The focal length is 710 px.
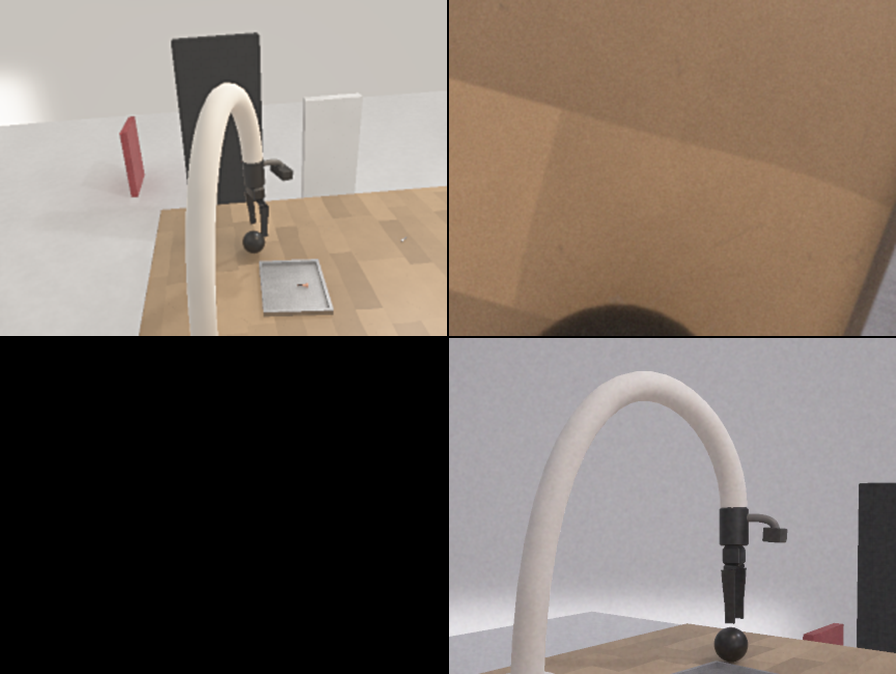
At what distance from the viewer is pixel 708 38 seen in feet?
0.646

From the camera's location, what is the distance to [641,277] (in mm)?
200

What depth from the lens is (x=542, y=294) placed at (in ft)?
0.654

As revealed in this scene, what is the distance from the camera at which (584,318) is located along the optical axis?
167 mm

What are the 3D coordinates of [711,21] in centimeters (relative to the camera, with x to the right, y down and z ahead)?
(1.1, -4.0, 19.7)

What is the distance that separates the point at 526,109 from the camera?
19.6 cm

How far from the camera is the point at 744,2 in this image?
19.7cm

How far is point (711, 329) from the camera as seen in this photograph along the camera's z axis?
20.2 cm

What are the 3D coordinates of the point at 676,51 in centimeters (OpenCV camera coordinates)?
(0.1, -3.2, 19.7)

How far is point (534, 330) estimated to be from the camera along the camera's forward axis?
200 mm

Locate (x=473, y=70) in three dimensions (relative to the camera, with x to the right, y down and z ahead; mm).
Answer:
(-55, -27, 195)

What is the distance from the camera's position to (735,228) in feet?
0.657
